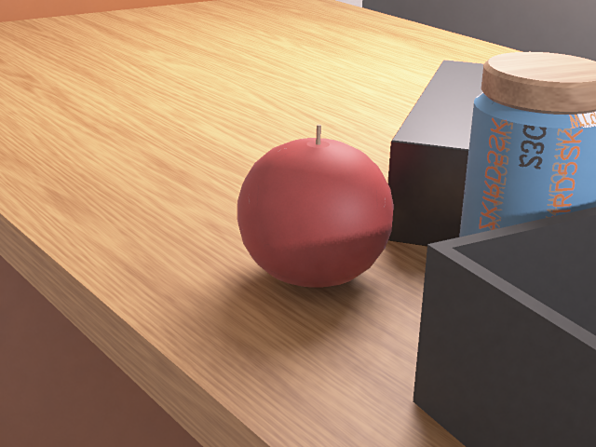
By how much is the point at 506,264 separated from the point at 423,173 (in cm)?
15.3

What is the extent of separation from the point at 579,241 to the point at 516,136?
5.7cm

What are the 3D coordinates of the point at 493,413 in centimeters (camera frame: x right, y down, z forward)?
(7.5, 7.3, 38.2)

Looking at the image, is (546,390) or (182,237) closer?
(546,390)

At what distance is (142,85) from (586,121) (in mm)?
508

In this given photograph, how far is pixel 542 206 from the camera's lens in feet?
1.519

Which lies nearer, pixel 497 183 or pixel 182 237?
pixel 497 183

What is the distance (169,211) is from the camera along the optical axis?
2.018 feet

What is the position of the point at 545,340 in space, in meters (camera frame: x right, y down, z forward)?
(0.087, 0.041, 0.349)

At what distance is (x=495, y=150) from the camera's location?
464 millimetres

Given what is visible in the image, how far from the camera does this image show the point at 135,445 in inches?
55.73

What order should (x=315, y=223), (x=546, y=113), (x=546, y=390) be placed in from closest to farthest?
(x=546, y=390)
(x=546, y=113)
(x=315, y=223)

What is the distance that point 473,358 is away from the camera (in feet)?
1.269

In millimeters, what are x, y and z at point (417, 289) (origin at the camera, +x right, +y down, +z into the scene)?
(64, 35, 530)

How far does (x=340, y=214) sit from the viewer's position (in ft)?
1.588

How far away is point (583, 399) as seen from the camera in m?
0.337

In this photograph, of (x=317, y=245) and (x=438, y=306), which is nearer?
(x=438, y=306)

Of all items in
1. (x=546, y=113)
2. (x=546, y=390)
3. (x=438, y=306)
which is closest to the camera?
(x=546, y=390)

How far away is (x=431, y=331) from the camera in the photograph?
40.9cm

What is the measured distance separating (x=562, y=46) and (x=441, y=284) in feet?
2.717

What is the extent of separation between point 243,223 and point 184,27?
0.635m

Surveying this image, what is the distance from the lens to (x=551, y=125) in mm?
448
